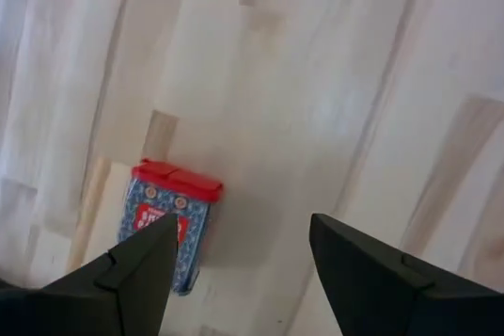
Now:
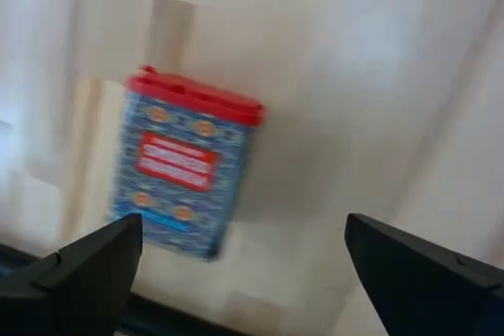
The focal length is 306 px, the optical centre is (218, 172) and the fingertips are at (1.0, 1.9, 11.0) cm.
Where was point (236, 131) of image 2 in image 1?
[202, 205]
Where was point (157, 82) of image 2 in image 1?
[151, 172]
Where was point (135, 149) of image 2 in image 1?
[134, 214]
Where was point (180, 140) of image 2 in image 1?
[164, 210]
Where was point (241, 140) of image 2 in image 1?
[205, 211]
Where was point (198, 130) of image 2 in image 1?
[177, 203]
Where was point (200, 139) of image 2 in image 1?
[178, 210]
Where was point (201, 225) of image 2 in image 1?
[178, 268]
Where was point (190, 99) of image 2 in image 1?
[172, 183]
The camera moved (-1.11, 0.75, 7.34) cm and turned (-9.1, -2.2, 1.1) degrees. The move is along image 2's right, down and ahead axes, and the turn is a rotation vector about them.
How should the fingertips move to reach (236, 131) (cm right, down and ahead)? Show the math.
In image 1: (202, 205)
Lens distortion: small
Corrected for the turn = (202, 205) rotated by (9.1, 2.2, -1.1) degrees = (214, 156)
Shift in y = 156 − 131 = 25 px
Pixels from centre = 156 − 172 = -16 px
Depth = (focal length × move down − pixels from centre × move ahead) ÷ shift = (306 × 0.75 − (-16) × 7.34) ÷ 25 = (229.5 − (-117.44)) ÷ 25 = 346.94 ÷ 25 = 13.9 cm
Right of the camera = (x − centre x) × depth ÷ focal length = (236 − 218) × 13.9 ÷ 306 = 0.8 cm
Down from the camera = (y − centre y) × depth ÷ focal length = (131 − 172) × 13.9 ÷ 306 = -1.9 cm
Offset = (right, down, depth) − fingertips = (0.8, -1.9, 13.9) − (1.0, 1.9, 11.0) = (-0.2, -3.8, 2.9) cm
Between the fingers? no
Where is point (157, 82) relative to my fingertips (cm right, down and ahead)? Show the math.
In image 1: (151, 172)
Lens distortion: small
Corrected for the turn = (151, 172) rotated by (9.1, 2.2, -1.1) degrees = (162, 124)
Shift in y = 124 − 82 = 42 px
Pixels from centre = 124 − 172 = -48 px
Depth = (focal length × move down − pixels from centre × move ahead) ÷ shift = (306 × 0.75 − (-48) × 7.34) ÷ 42 = (229.5 − (-352.32)) ÷ 42 = 581.82 ÷ 42 = 13.9 cm
Right of the camera = (x − centre x) × depth ÷ focal length = (157 − 218) × 13.9 ÷ 306 = -2.8 cm
Down from the camera = (y − centre y) × depth ÷ focal length = (82 − 172) × 13.9 ÷ 306 = -4.1 cm
Offset = (right, down, depth) − fingertips = (-2.8, -4.1, 13.9) − (1.0, 1.9, 11.0) = (-3.8, -6.0, 2.9) cm
Between the fingers? no
